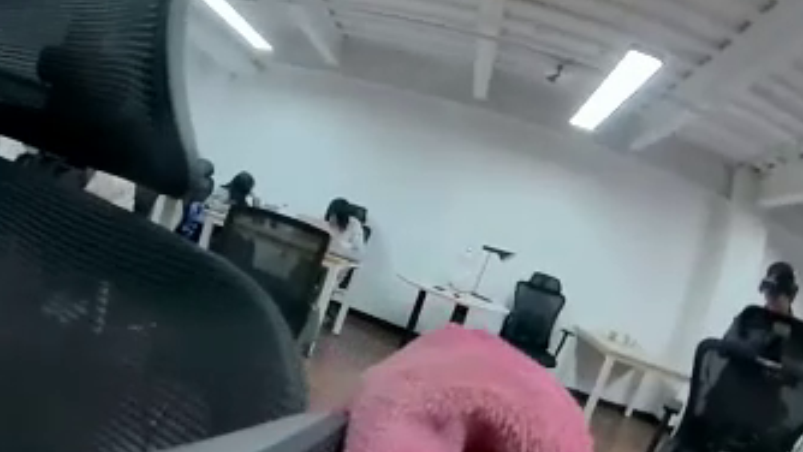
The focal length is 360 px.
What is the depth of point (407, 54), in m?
3.719
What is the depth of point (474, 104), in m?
3.544
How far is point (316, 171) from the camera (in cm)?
391.7
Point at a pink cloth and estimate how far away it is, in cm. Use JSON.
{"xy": [460, 400], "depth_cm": 8.8}
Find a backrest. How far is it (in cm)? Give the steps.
Position in the image: (280, 251)
Edges: (213, 246), (319, 284)
Size in the image = √((319 − 213)² + (284 − 246)²) = 113 px
Real size ≈ 47.7 cm
Depth = focal length × real size ÷ size in the image = 360 × 47.7 ÷ 113 = 152.0 cm
